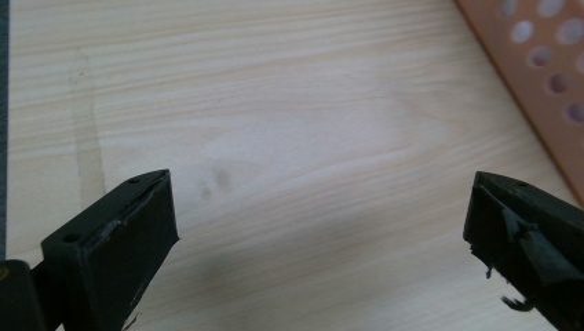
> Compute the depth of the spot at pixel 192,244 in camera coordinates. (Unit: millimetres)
119
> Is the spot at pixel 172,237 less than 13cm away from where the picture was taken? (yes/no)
Yes.
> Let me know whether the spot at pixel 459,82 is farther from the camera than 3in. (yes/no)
Yes.
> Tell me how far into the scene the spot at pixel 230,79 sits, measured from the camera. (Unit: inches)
5.8
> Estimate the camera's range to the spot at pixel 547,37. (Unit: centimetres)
13.1
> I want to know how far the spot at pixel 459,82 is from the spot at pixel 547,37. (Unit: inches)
1.5
